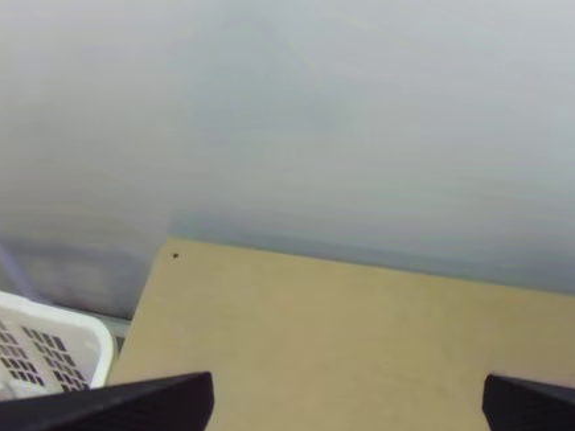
Prompt: Is the distance from the camera to the point at (103, 152) greater than the distance to the point at (387, 17)?
Response: Yes

Prompt: Is the distance from the camera to the point at (413, 35) greater than the distance to the point at (484, 348)?
Response: No

Prompt: Is the distance from the camera to the point at (56, 99) greater than the distance to the point at (66, 370)?
Response: No

Prompt: What distance separates the point at (50, 185) from the camera?
Response: Approx. 621 mm

Prompt: Please determine how far apart the point at (484, 348) and the point at (387, 17) are.
Response: Approx. 373 mm

